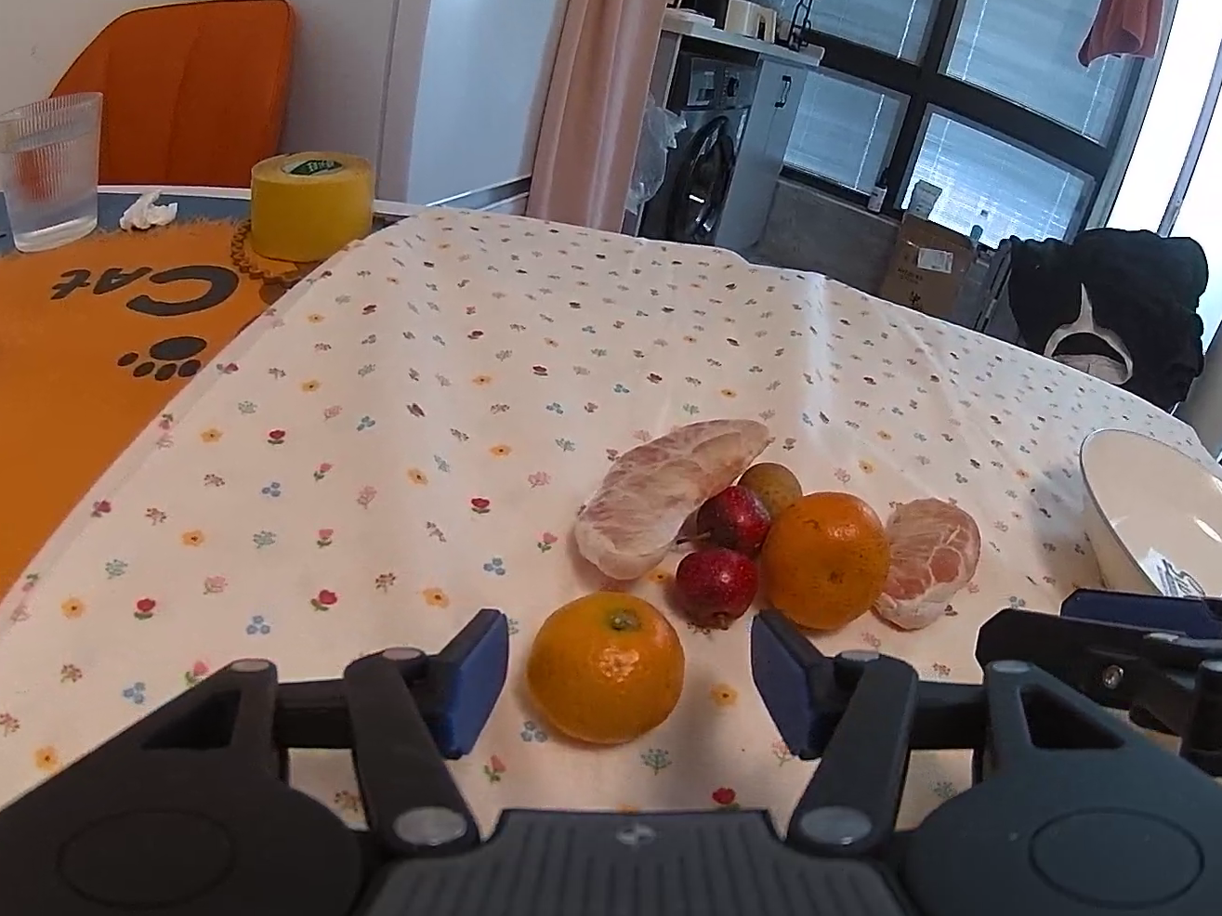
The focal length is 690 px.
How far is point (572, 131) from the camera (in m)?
1.096
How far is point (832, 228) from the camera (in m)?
2.612
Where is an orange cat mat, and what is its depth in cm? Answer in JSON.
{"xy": [83, 331], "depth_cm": 26.5}
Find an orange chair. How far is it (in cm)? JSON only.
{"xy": [184, 80], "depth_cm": 72.6}
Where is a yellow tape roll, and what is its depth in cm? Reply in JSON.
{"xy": [309, 202], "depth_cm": 34.9}
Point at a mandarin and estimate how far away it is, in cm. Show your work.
Position in the image: (606, 680)
Endpoints: (525, 669), (684, 669)
Size in the image = 684 − 525 = 159 px
Physical size ≈ 3.9 cm
Depth = focal length × physical size / size in the image = 690 × 3.9 / 159 = 16.9 cm
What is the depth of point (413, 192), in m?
0.857
